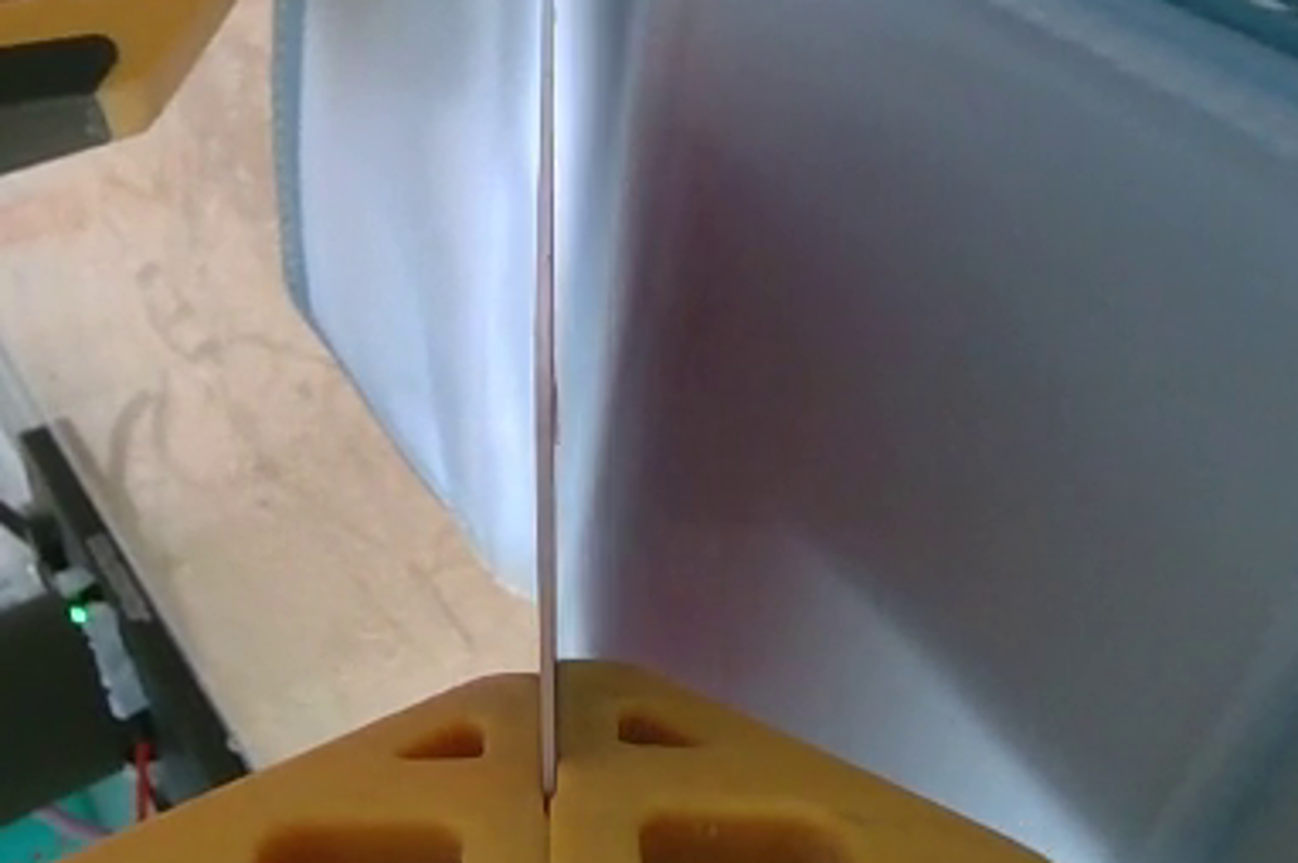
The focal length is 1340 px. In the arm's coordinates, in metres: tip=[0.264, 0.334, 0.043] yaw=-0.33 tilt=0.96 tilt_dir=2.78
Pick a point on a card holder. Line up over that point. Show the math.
Card holder: at (1106, 382)
Where the gripper would land: (851, 579)
Error right in the image ~ 0.019 m
Error up in the image ~ 0.029 m
Image right, in the arm's axes = (cos(yaw), sin(yaw)) = (cos(-0.33), sin(-0.33)) = (0.946, -0.324)
Image up, in the arm's axes = (-sin(yaw), cos(yaw)) = (0.324, 0.946)
Move = error right * image right + error up * image up = 0.019 * (0.946, -0.324) + 0.029 * (0.324, 0.946) = (0.027, 0.021) m
Target = tip + move = (0.264, 0.334) + (0.027, 0.021) = (0.291, 0.355) m
Length of the move = sqrt(0.027**2 + 0.021**2) = 0.034 m
Lined up already (within 0.02 m)? 0.034 >= 0.02, so no
